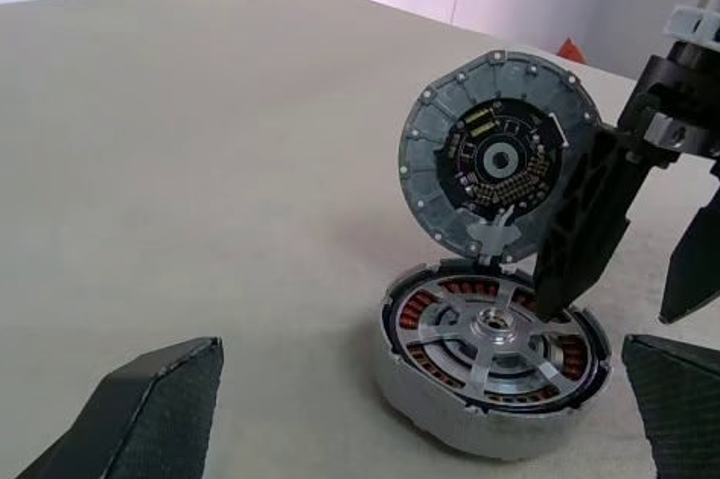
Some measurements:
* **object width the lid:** 2.6 inches.
